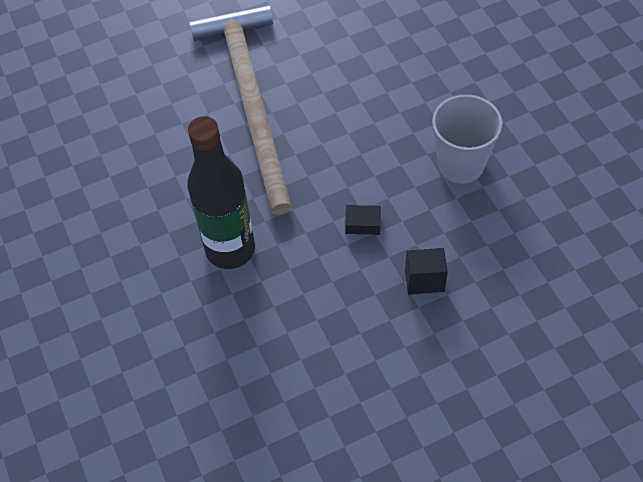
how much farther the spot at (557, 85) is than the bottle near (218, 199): 0.245 m.
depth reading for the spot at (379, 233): 1.171 m.
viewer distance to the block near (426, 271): 1.090 m.
